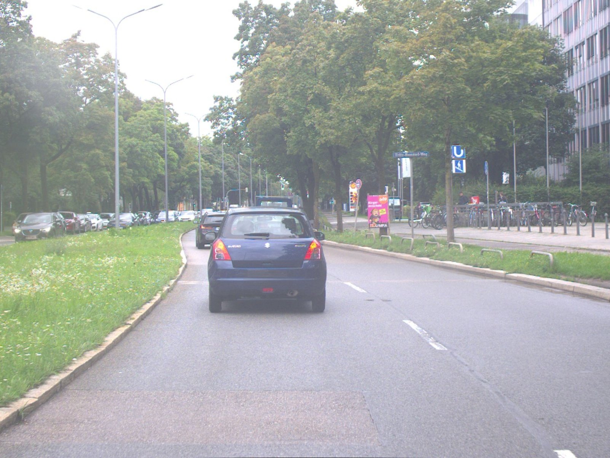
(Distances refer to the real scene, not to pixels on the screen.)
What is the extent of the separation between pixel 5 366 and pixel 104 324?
4851mm

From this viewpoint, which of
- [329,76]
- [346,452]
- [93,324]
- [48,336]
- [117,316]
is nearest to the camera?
[346,452]

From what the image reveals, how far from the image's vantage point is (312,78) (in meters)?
60.4

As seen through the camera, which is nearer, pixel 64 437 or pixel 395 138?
pixel 64 437

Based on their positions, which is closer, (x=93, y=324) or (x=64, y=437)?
(x=64, y=437)

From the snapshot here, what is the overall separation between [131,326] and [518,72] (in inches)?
932

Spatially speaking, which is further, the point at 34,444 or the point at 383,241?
the point at 383,241

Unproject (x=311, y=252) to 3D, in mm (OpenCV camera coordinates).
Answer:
(83, 311, 17667)

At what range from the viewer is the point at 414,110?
1594 inches

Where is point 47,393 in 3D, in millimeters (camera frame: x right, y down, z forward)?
(-2008, 1271, 10168)

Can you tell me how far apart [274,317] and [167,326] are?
1655mm

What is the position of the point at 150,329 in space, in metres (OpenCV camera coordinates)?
(-1.89, 1.22, 15.94)

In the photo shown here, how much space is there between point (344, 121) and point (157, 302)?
128ft

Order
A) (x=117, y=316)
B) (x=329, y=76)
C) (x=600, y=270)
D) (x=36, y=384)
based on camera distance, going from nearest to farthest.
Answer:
(x=36, y=384) < (x=117, y=316) < (x=600, y=270) < (x=329, y=76)

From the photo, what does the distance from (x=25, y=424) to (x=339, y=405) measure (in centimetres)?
258

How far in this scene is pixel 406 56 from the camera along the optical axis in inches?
1539

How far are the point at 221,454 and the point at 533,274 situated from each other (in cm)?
1933

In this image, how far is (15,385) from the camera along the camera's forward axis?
9.45 meters

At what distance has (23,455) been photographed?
8.07 metres

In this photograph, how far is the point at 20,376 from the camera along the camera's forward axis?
1014 cm

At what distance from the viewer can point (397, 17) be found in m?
48.4

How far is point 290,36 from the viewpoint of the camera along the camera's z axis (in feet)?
256

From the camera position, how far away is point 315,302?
59.5ft
